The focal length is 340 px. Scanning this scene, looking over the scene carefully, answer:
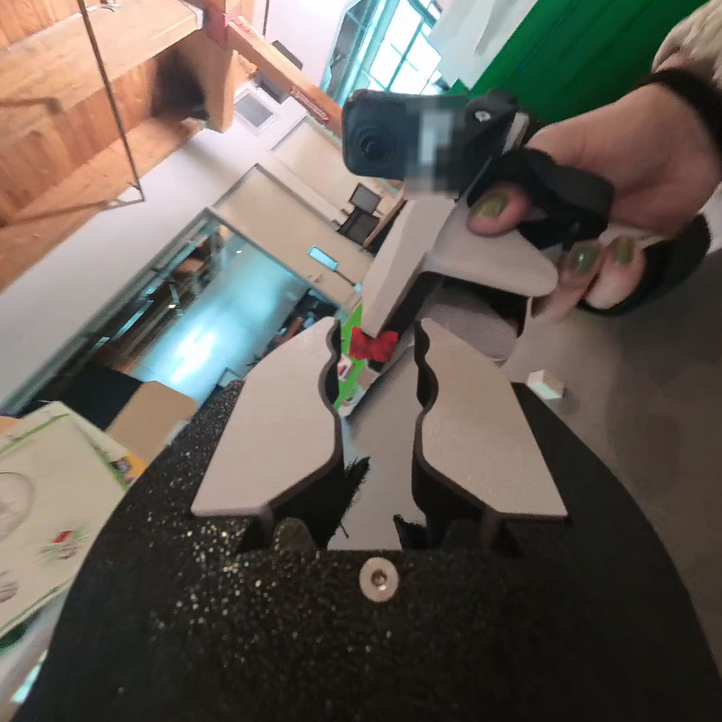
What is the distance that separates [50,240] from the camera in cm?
331.1

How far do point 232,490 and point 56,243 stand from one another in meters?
4.53

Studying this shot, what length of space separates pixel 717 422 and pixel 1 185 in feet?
14.80

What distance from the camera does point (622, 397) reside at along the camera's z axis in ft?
0.49

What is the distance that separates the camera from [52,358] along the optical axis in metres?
3.25

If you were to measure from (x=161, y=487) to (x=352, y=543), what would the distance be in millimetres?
243

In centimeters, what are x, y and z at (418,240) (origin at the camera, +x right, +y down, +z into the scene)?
(2.0, -4.1, 11.1)

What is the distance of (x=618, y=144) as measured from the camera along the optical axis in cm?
13.1

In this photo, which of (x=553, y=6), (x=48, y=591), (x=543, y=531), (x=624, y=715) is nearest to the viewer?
(x=624, y=715)

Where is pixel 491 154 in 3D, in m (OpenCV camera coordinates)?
(0.052, -0.082, 0.127)

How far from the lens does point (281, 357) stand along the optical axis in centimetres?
10.4

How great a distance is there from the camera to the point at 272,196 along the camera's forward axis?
4.41 metres

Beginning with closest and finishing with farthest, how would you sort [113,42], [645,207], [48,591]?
[645,207] → [48,591] → [113,42]

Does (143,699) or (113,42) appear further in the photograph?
(113,42)

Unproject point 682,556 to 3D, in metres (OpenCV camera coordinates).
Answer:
(0.102, 0.061, 0.105)

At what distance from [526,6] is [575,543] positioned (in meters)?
0.55

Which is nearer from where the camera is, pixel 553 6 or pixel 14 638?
pixel 553 6

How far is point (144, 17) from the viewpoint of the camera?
275.0 cm

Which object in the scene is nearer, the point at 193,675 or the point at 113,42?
the point at 193,675

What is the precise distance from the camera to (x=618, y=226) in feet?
0.49

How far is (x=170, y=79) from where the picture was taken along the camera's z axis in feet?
12.19

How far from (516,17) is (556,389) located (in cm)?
45.8
